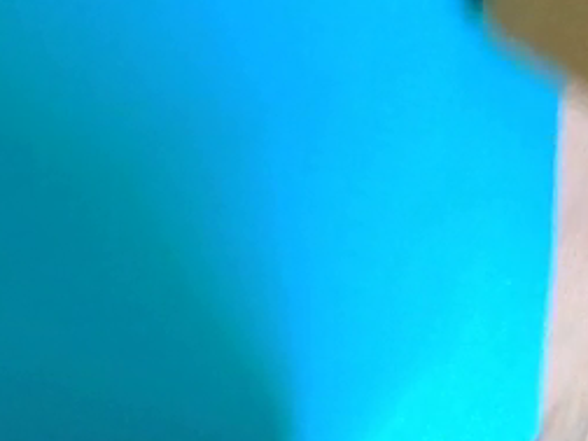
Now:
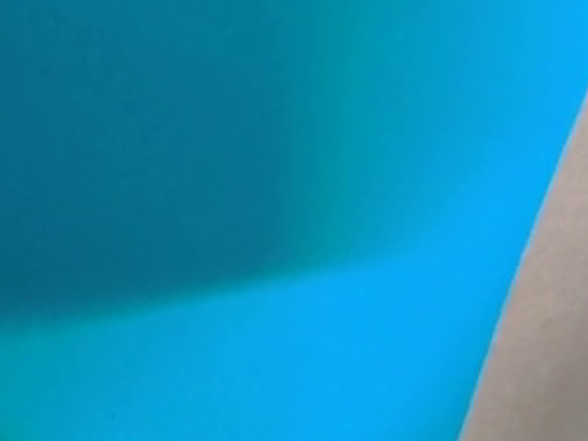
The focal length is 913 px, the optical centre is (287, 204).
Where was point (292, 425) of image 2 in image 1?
[414, 22]
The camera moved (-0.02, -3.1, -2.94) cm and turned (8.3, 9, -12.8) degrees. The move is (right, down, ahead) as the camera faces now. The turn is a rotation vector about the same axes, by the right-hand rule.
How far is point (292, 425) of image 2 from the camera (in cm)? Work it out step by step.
Same point in image 1: (414, 22)
Lens distortion: small
Without the rotation = (414, 22) rotated by (-8.3, -9, 12.8) degrees = (291, 173)
Disparity in y = 173 - 425 = -252 px
Pixels from centre = 173 - 204 = -31 px
Depth = (focal length · move down - pixels from centre · move ahead) / disparity = (913 · (-3.1) - (-31) · (-2.94)) / (-252) = (-2830.3 - 91.14) / (-252) = -2921.44 / (-252) = 11.6 cm
